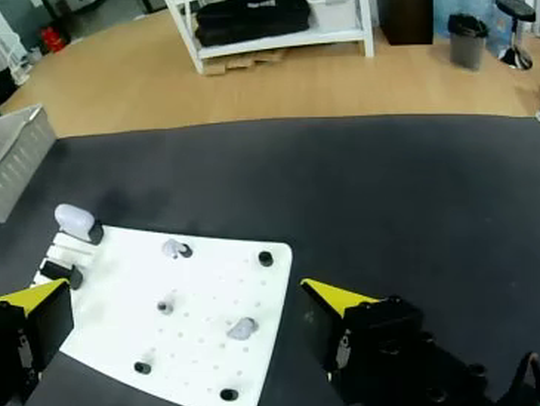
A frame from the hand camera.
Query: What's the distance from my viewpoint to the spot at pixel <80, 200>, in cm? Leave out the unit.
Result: 39
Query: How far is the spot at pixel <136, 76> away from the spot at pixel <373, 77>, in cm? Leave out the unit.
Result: 179
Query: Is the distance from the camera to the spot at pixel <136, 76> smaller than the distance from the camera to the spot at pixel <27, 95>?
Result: Yes
